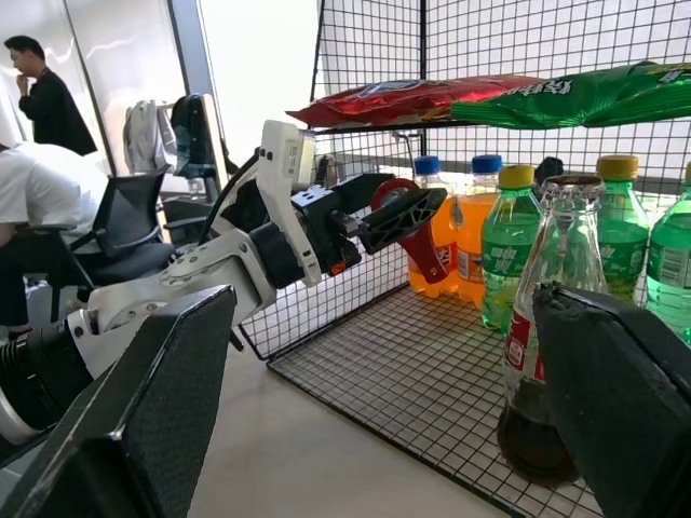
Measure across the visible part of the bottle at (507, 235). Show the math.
Actual size ≈ 15.2 cm
Edge pixels: (482, 319), (529, 165)
Size in pixels = √((529 - 482)² + (319 - 165)²) = 161 px
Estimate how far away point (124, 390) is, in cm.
6.1
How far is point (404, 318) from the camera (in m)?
0.452
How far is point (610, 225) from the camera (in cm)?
32.9
